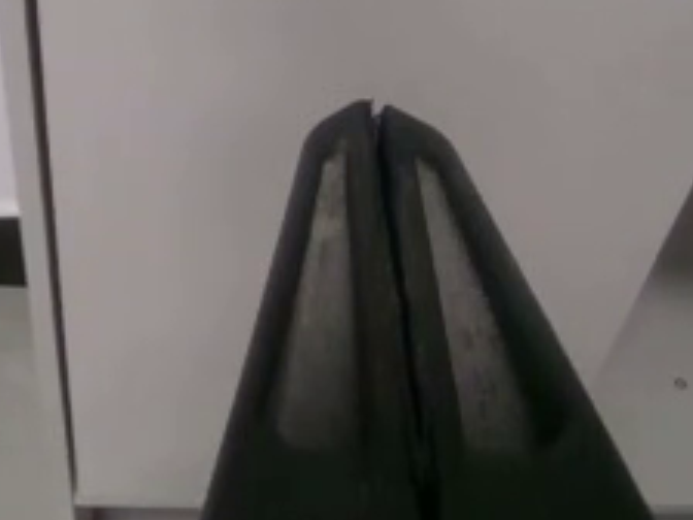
Q: Along the viewing direction, how far away is the spot at pixel (672, 376), in centimeters?
A: 60.9
Q: please estimate depth for the spot at pixel (35, 425)
In centimeters, please.
A: 66.8
Q: What's the distance to the spot at pixel (143, 208) from the camera position, in centimeters?
A: 33.2
Q: i need the depth for the spot at pixel (570, 128)
In centimeters, please.
A: 33.0
